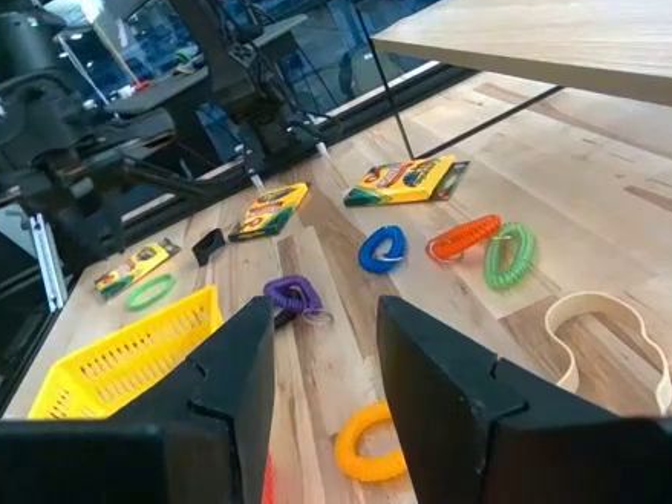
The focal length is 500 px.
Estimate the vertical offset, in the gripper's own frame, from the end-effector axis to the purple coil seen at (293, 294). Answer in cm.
Down 14.3 cm

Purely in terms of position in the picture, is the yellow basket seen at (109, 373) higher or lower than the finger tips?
Lower

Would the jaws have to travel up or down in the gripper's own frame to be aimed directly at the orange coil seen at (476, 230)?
Down

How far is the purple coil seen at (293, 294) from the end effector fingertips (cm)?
Approximately 31.4 cm

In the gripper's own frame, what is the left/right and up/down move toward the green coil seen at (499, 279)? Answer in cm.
Right 12.7 cm, then down 9.1 cm

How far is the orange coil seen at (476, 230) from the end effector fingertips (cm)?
Approximately 29.9 cm

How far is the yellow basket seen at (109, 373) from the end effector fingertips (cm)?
Approximately 35.0 cm

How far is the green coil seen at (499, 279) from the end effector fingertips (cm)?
Approximately 25.5 cm

